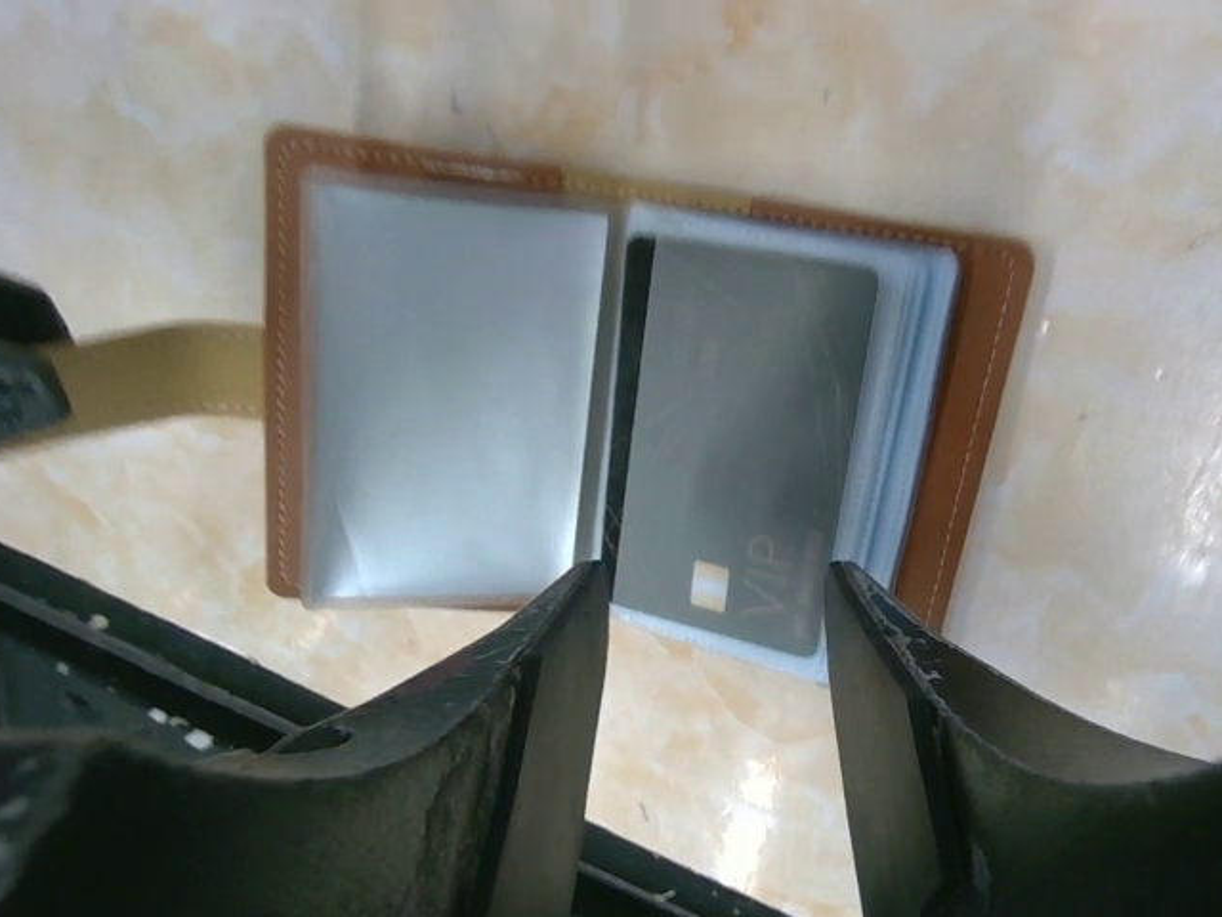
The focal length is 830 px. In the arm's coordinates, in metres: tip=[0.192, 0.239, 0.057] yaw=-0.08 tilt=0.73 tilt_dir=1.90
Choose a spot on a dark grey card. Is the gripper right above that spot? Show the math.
Dark grey card: pixel (757, 335)
Going straight down, the gripper lands at: (770, 528)
Gap right in the image ≈ -0.003 m
Gap up in the image ≈ 0.042 m
Image right, in the arm's axes = (cos(yaw), sin(yaw)) = (cos(-0.08), sin(-0.08)) = (0.997, -0.080)
Image up, in the arm's axes = (-sin(yaw), cos(yaw)) = (0.080, 0.997)
Move = gap right * image right + gap up * image up = -0.003 * (0.997, -0.080) + 0.042 * (0.080, 0.997) = (0.000, 0.042) m
New position = tip + move = (0.192, 0.239) + (0.000, 0.042) = (0.192, 0.281) m
Length of the move = sqrt(0.000^2 + 0.042^2) = 0.042 m
Lined up (within 0.02 m)? 0.042 >= 0.02, so no
